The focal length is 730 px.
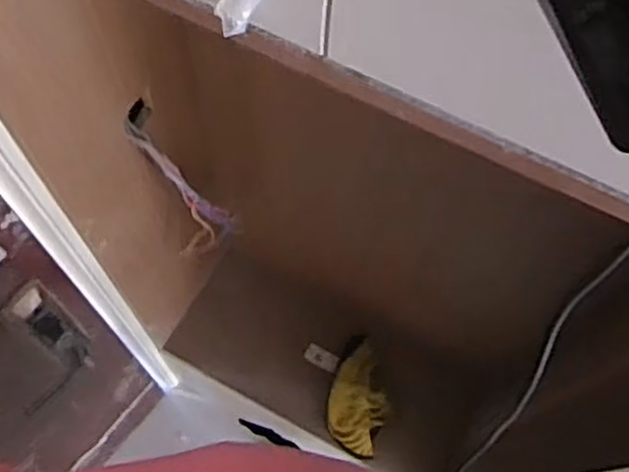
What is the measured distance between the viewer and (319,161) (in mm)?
1443

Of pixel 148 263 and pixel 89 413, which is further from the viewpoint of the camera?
pixel 89 413

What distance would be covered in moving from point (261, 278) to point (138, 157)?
0.714 metres

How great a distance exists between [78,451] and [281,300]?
62.2 centimetres

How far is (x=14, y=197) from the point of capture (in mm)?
935

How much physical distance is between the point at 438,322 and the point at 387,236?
20.8 centimetres

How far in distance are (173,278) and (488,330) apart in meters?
0.673

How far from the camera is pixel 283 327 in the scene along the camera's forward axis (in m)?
1.807

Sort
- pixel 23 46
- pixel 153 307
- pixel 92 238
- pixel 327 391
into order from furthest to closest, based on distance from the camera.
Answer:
pixel 327 391 → pixel 153 307 → pixel 92 238 → pixel 23 46

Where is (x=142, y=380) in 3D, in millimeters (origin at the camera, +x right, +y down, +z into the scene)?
(-454, 382, 1922)

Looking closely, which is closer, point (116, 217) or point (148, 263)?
point (116, 217)

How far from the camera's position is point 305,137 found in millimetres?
1435

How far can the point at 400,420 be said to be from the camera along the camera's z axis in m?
1.674

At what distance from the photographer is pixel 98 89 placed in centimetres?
91.1

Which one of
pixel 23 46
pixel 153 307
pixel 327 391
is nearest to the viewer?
pixel 23 46

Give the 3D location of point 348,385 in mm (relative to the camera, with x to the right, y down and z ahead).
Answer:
(80, 348, 1721)

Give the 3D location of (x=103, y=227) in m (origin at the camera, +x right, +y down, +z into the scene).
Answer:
(-0.332, -0.014, 1.140)

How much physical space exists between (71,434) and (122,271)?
525 mm

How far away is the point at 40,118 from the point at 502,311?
91.1 centimetres

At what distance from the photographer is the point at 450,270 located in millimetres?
1423

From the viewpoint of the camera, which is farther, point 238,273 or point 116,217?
point 238,273

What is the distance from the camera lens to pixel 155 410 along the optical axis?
222.9 cm

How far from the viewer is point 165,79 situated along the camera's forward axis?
1.147m
